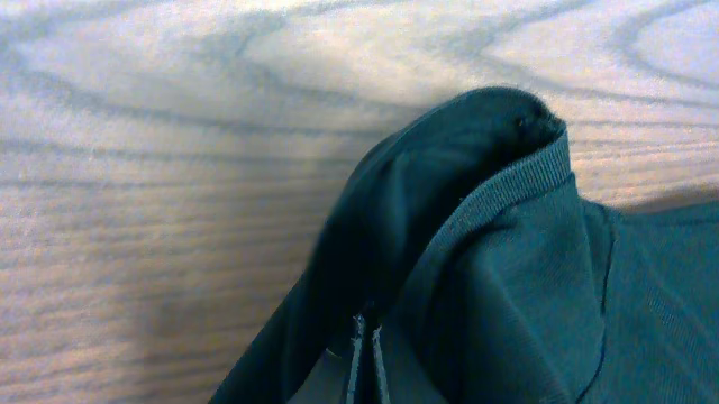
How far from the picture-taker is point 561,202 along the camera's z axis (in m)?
0.13

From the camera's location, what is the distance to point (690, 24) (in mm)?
215

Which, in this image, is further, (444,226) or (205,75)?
(205,75)

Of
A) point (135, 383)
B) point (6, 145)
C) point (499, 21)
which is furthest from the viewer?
point (499, 21)

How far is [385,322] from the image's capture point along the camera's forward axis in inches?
3.35

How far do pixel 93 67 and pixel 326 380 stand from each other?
15.1 centimetres

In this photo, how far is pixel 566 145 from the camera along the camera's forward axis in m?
0.13

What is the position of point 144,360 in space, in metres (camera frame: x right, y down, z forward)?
(-0.062, 0.045, 0.103)

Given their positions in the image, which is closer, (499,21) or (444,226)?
(444,226)

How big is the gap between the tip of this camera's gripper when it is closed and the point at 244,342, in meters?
0.04

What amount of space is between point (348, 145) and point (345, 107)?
0.061ft

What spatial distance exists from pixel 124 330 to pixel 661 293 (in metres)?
0.18

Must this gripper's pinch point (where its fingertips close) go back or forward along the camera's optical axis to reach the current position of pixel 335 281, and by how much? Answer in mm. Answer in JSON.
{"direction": "forward", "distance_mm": 21}

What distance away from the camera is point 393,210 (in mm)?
124

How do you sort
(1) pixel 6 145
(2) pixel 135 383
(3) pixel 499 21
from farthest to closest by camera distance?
(3) pixel 499 21 > (1) pixel 6 145 > (2) pixel 135 383

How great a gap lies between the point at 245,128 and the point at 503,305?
110 millimetres

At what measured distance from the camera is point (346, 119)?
14.8 centimetres

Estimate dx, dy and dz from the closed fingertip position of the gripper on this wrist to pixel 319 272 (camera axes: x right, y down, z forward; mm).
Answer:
(-13, -11, 21)

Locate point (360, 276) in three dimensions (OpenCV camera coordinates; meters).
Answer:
(-0.001, 0.024, 0.117)

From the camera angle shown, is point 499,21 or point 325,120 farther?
point 499,21

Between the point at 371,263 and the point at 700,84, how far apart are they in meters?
0.21

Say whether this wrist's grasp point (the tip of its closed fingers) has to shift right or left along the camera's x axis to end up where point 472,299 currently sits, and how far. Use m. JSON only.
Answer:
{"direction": "right", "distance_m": 0.035}

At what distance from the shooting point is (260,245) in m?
0.12

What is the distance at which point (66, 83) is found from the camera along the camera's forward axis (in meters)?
0.14

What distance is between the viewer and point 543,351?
0.11m

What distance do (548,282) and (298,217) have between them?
8.7 centimetres

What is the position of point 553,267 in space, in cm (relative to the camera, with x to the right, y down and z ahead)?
(6.5, 2.2, 12.3)
